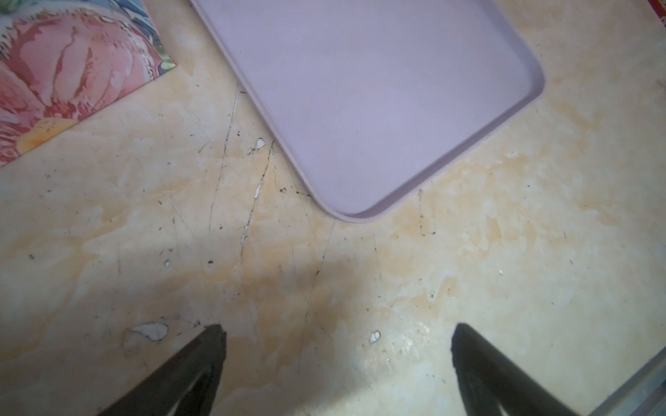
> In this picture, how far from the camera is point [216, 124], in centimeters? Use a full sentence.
Seen from the camera, point [216, 124] lies at a depth of 15.9 cm.
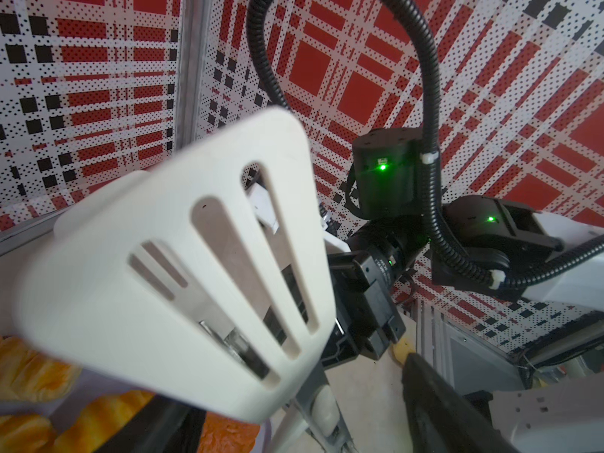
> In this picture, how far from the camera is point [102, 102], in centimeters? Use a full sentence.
Seen from the camera, point [102, 102] lies at a depth of 46.8 cm.
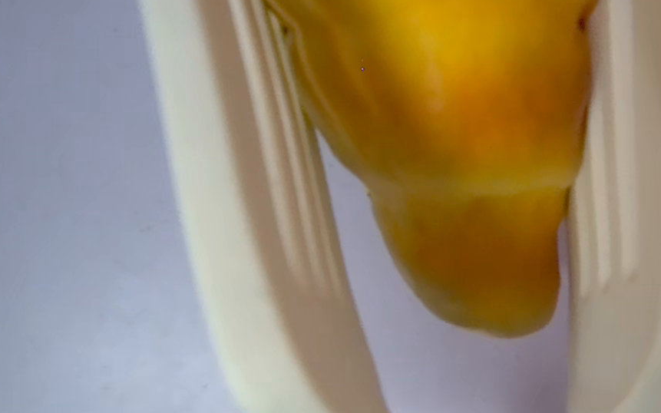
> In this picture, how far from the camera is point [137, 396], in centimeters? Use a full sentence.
Seen from the camera, point [137, 396] lies at a depth of 13.6 cm.
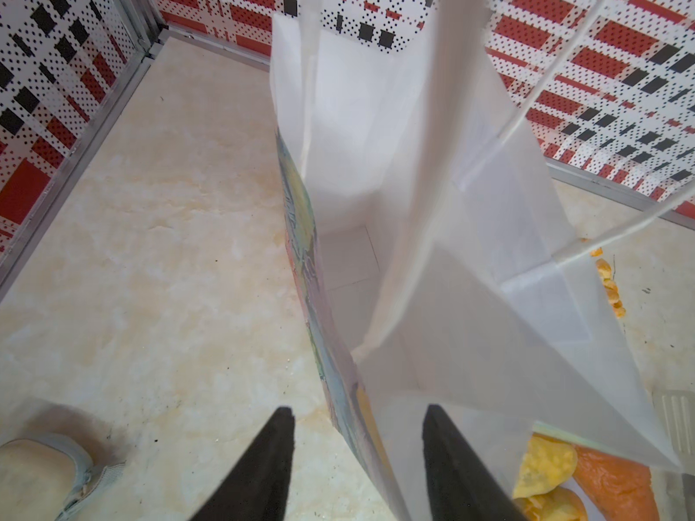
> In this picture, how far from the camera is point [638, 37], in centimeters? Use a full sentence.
Seen from the camera, point [638, 37] lies at a depth of 33.6 cm.
